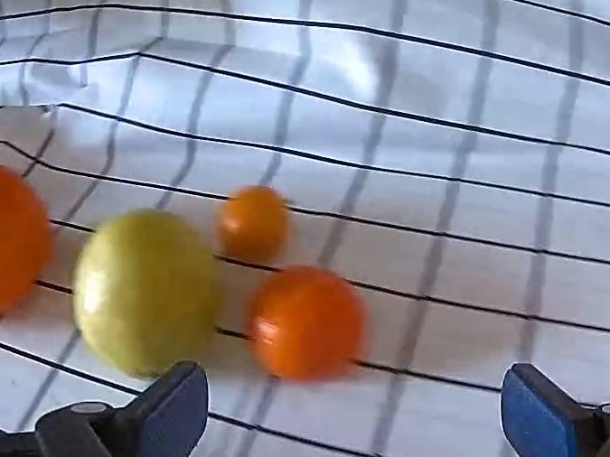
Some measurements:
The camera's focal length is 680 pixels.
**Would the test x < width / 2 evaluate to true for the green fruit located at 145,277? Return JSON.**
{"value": "yes"}

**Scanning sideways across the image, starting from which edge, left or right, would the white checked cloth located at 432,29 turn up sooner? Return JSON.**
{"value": "right"}

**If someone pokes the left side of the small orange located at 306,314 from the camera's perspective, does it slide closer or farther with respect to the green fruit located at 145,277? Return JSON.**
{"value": "farther"}

